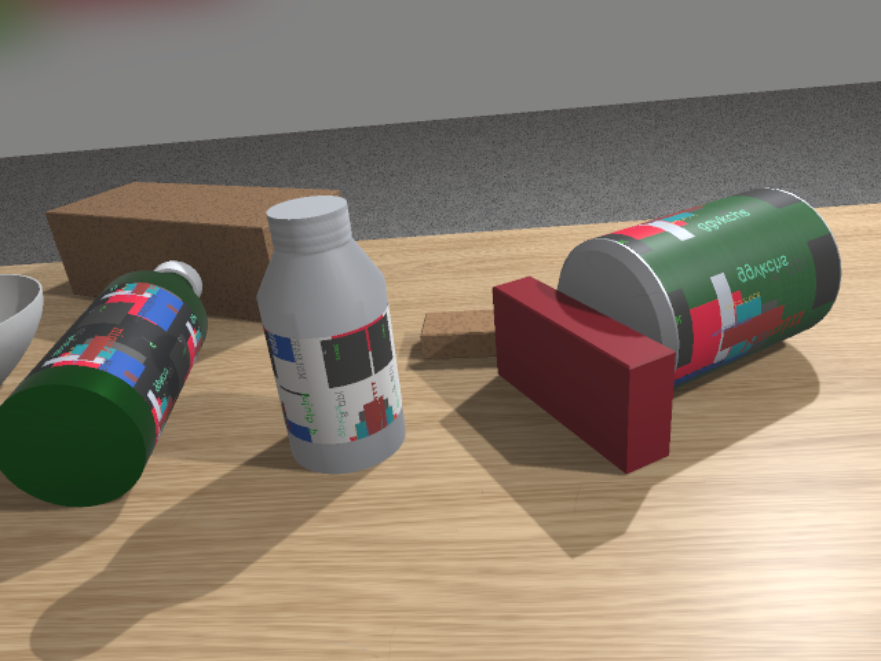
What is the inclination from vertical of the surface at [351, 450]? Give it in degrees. 0°.
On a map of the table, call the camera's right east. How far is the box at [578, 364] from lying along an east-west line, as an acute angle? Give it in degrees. 63°.
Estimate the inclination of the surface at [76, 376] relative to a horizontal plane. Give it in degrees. 18°.
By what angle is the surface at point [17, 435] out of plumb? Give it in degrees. 0°.
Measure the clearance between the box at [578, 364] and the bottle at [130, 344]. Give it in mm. 148 millimeters.
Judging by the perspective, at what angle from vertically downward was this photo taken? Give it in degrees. 64°.
